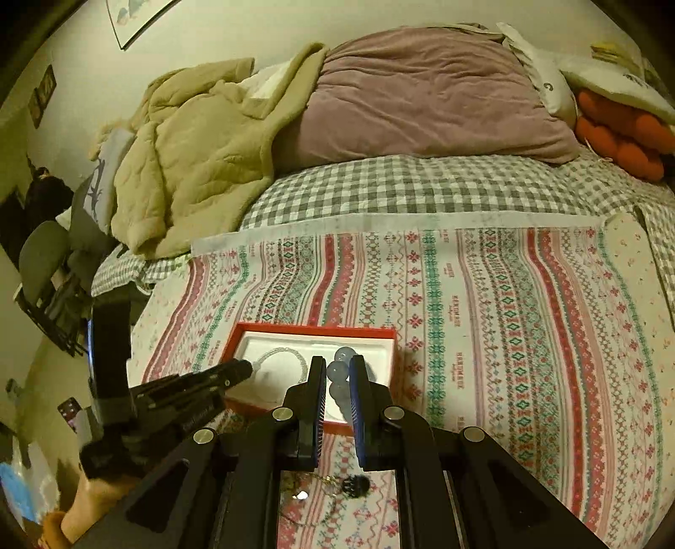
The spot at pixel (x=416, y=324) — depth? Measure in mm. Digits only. 287
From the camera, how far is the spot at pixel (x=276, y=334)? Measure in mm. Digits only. 275
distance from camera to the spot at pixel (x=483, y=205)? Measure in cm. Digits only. 34.8
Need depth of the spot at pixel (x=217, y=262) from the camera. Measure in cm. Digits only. 45.8
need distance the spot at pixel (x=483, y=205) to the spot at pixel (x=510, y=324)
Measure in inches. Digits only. 8.2
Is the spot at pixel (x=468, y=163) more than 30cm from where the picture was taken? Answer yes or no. yes
